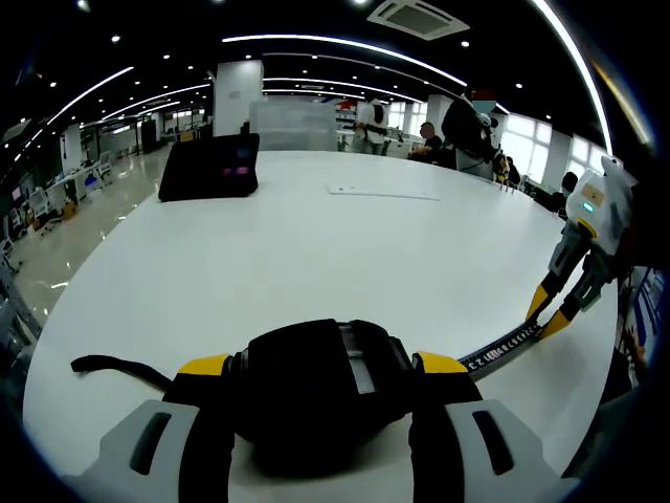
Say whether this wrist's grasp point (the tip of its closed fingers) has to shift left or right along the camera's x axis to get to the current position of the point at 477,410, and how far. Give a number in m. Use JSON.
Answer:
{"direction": "right", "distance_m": 0.046}

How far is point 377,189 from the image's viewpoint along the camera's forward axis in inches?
21.35

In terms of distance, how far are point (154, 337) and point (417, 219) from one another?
44.2 centimetres

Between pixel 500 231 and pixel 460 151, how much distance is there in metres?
1.08

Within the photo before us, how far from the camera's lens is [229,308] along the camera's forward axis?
18.9cm

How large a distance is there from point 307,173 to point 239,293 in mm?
489

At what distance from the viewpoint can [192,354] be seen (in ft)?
0.46

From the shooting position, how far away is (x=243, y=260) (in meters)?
0.25

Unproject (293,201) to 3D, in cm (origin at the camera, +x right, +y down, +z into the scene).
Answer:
(-6.8, -10.2, 41.4)

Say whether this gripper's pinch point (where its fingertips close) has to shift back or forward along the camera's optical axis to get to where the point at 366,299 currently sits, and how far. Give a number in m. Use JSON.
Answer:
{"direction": "forward", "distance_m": 0.102}

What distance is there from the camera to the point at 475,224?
1.423ft

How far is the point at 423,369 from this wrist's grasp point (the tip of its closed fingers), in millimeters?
53

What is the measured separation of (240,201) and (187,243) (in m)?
0.16

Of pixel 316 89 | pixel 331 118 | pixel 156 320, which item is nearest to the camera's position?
pixel 156 320

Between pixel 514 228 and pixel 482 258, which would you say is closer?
pixel 482 258

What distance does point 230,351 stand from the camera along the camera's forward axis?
6.01 inches

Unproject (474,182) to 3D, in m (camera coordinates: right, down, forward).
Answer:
(0.774, -0.382, 0.947)

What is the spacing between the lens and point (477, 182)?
0.98 m

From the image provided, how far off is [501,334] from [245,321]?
0.27 metres

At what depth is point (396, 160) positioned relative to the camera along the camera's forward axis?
104.5 cm

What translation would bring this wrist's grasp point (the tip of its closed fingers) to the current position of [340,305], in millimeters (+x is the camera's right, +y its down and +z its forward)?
(8, -10, 94)

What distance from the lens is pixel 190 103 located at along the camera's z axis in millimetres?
3877

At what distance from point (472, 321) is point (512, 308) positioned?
86 mm

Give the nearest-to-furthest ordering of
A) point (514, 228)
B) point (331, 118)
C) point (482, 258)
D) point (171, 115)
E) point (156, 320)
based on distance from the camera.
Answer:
point (156, 320) < point (482, 258) < point (514, 228) < point (331, 118) < point (171, 115)

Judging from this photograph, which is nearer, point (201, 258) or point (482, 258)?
point (201, 258)

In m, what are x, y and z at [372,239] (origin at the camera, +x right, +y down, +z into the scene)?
(0.063, -0.023, 0.319)

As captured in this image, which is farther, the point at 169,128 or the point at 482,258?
the point at 169,128
